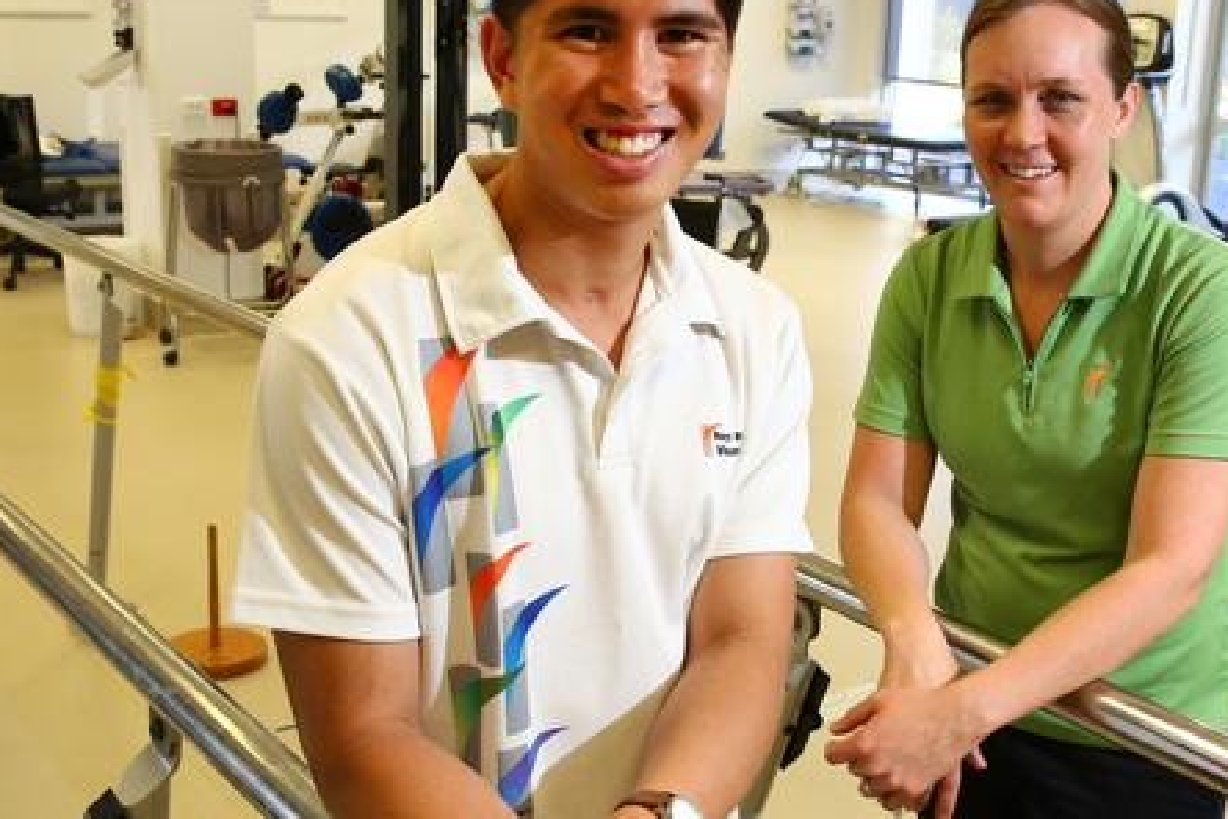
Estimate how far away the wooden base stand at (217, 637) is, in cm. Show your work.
Edges: (208, 524), (266, 664)
Actual span ~ 34.9 cm
Span in pixels = sqrt((266 - 208)**2 + (664 - 524)**2) = 152 px
Focal length ~ 1420 px
Distance = focal length * actual span / span in pixels = 1420 * 34.9 / 152 = 326.0 cm
